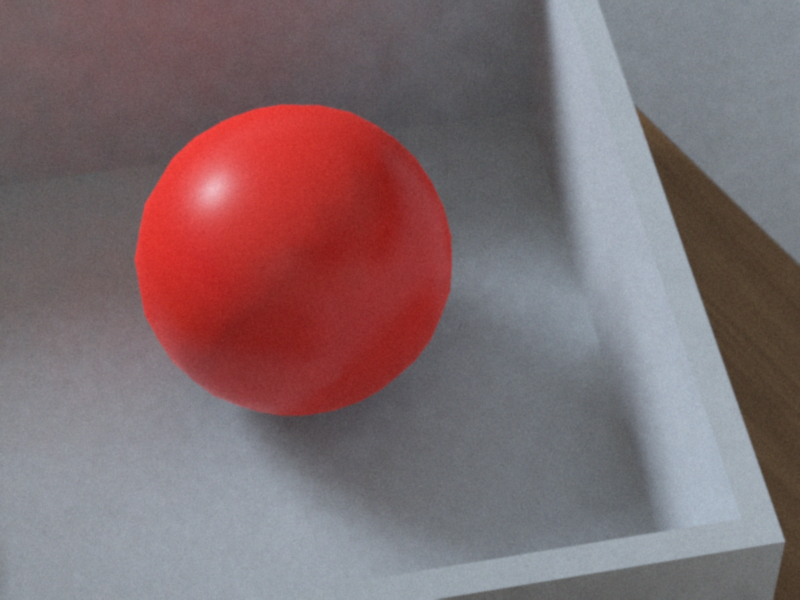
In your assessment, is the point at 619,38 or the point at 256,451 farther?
the point at 619,38

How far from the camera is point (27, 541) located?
0.58 metres

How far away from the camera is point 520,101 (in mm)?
669

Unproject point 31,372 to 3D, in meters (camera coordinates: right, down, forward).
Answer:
(-0.092, 0.018, 0.617)

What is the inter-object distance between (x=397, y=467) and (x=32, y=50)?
0.14 m

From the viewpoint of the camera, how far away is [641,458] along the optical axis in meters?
0.59

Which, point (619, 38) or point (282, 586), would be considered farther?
point (619, 38)

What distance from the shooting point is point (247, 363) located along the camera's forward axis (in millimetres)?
565

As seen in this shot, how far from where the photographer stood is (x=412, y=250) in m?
0.56

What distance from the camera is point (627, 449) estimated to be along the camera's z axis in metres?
0.60

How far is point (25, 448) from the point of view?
60.2cm

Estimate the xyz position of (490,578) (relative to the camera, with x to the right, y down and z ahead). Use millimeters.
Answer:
(18, 56, 493)

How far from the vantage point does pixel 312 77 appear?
647 millimetres

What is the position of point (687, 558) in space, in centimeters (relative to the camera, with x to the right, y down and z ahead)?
(5.8, 5.2, 49.6)

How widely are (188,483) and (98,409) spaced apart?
0.03m

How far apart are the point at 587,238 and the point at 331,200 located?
8.7cm

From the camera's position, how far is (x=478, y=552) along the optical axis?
0.58 metres

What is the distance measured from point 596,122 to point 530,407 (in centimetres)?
7.4

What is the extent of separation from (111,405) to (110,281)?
40 mm

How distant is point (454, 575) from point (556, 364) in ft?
0.44
